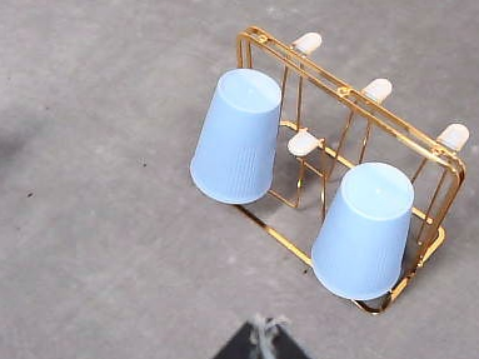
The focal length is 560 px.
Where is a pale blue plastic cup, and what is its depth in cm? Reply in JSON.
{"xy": [235, 151], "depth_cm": 47.5}
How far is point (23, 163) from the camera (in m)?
0.608
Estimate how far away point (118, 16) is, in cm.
73.3
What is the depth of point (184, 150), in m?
0.625
